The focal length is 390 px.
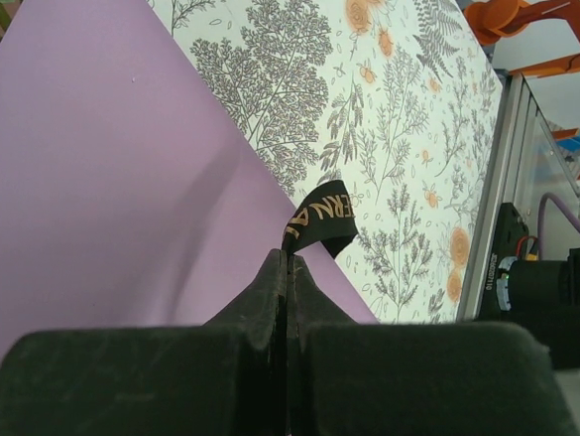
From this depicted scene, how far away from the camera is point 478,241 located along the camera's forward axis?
424 millimetres

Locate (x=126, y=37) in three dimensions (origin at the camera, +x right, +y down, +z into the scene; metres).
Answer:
(-0.065, -0.072, 0.151)

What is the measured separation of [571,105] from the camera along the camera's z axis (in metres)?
0.572

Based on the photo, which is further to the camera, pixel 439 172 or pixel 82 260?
pixel 439 172

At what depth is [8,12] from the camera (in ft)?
0.405

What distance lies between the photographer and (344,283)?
231mm

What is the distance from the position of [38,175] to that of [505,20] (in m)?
0.575

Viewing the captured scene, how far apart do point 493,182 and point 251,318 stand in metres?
0.461

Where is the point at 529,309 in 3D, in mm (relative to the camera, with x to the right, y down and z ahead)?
(249, 94, 404)

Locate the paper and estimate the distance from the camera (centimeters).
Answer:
(109, 171), 14.0 centimeters

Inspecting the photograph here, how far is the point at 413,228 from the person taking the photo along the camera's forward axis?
1.128ft

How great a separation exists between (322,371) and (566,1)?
0.599 meters

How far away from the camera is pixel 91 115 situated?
0.450ft

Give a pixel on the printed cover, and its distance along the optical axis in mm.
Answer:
[397, 121], 340 mm

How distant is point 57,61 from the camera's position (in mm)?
131

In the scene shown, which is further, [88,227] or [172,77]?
[172,77]

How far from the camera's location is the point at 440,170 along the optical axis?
38.2cm

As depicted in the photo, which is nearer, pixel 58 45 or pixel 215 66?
pixel 58 45

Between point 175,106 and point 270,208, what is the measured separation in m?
0.067
